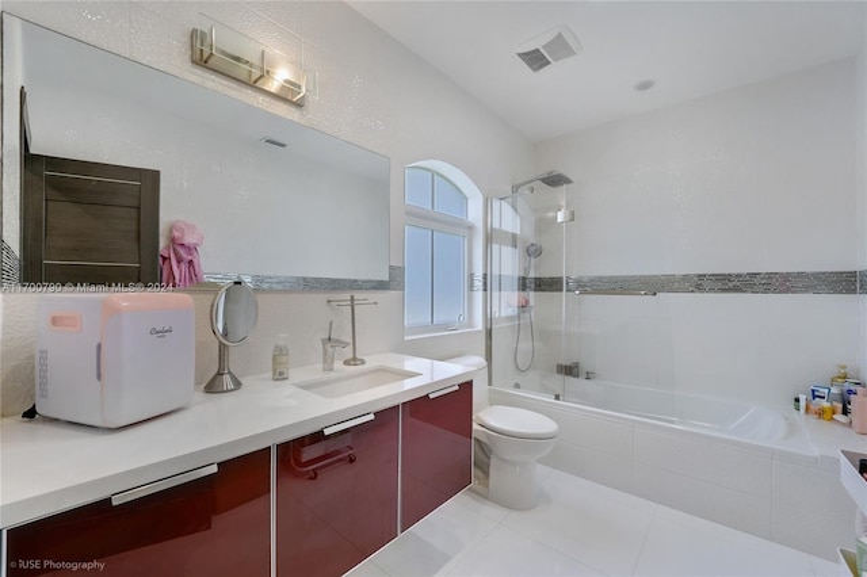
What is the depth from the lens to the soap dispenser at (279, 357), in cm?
139.6
